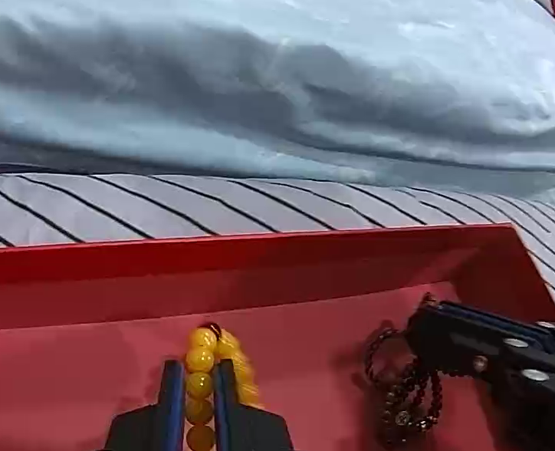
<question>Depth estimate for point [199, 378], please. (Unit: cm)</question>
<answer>11.1 centimetres</answer>
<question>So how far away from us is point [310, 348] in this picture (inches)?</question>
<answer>7.3 inches</answer>
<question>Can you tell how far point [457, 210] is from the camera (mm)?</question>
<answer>277 millimetres</answer>
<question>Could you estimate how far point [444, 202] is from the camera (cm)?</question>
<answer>27.8 centimetres</answer>
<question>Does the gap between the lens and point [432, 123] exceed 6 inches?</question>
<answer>yes</answer>
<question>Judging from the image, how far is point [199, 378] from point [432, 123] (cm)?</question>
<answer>29.8 centimetres</answer>
